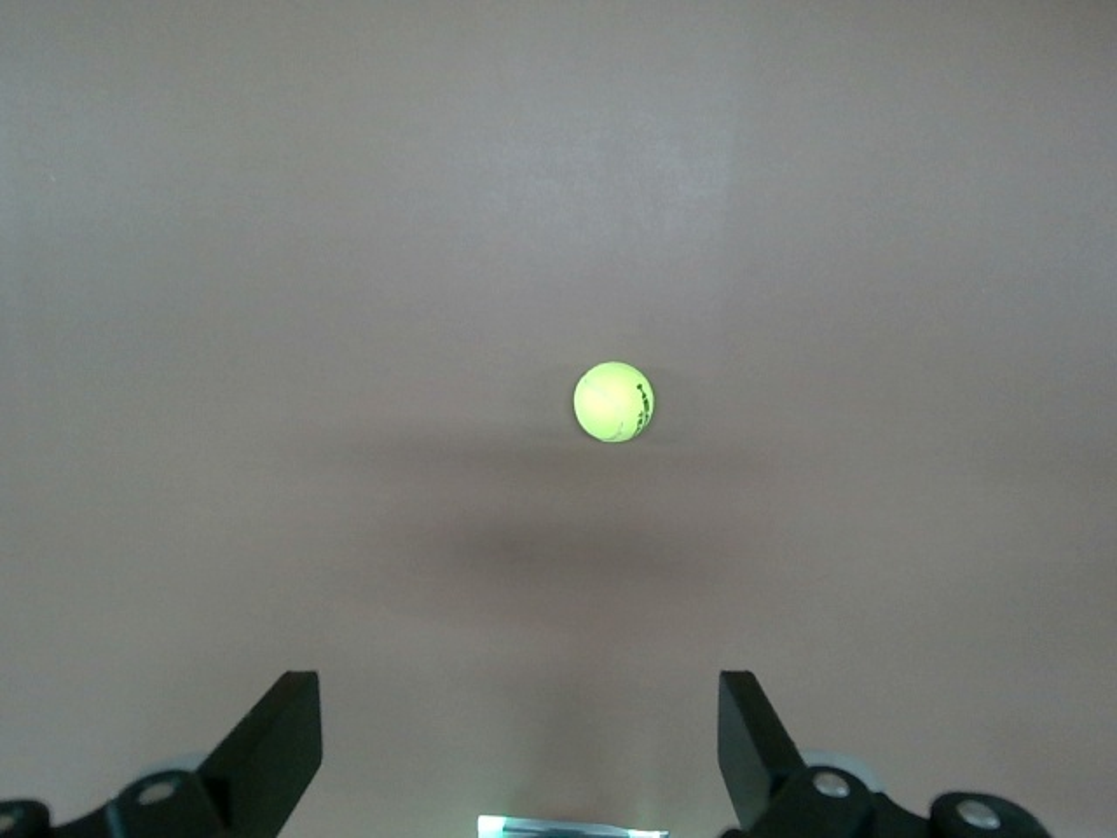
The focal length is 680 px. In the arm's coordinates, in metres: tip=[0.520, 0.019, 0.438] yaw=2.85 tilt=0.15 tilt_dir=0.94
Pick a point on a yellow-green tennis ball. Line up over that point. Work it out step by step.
Yellow-green tennis ball: at (615, 400)
Where the gripper would land: (576, 387)
Error right in the image: about 0.032 m
Error up in the image: about -0.008 m
Image right, in the arm's axes = (cos(yaw), sin(yaw)) = (cos(2.85), sin(2.85)) = (-0.958, 0.287)
Image up, in the arm's axes = (-sin(yaw), cos(yaw)) = (-0.287, -0.958)
Move = error right * image right + error up * image up = 0.032 * (-0.958, 0.287) + (-0.008) * (-0.287, -0.958) = (-0.028, 0.017) m
Target = tip + move = (0.520, 0.019) + (-0.028, 0.017) = (0.492, 0.036) m
Distance to move = sqrt((-0.028)^2 + 0.017^2) = 0.033 m
Lined up before moving (within 0.02 m)? 0.033 >= 0.02, so no
